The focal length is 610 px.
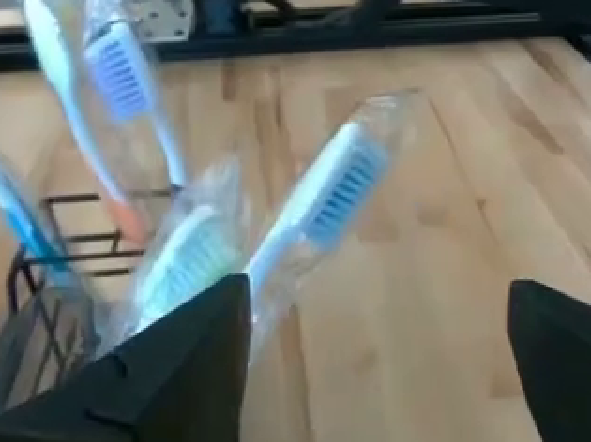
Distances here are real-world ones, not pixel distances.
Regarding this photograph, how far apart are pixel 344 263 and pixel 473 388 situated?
0.436 feet

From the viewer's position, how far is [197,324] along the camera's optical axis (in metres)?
0.09

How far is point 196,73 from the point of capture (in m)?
0.69

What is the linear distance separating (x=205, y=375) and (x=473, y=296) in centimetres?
35.2

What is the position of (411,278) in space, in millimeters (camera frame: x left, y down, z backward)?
(-82, 40, -425)

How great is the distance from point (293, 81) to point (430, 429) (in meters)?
0.44

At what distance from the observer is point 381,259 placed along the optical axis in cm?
44.2

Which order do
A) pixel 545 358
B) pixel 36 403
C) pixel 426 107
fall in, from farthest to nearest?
pixel 426 107, pixel 545 358, pixel 36 403

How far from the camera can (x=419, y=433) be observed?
32.5 centimetres

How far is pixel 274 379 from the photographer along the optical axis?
35.7cm

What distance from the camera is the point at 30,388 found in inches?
9.32

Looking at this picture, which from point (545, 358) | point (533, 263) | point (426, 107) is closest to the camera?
point (545, 358)

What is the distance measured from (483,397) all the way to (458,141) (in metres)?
0.30

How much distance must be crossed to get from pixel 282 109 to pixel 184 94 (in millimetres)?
110

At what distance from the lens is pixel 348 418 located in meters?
0.33

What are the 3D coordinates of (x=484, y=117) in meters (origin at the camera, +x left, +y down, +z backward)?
(-0.195, -0.107, -0.611)

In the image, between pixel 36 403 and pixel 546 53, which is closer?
pixel 36 403

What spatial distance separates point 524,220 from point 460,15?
370mm

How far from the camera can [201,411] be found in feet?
0.27

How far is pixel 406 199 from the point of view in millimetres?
505

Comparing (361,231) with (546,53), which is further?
(546,53)

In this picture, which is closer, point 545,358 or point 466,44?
point 545,358

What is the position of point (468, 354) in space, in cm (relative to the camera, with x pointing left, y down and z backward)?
(-10.5, 8.1, -36.7)
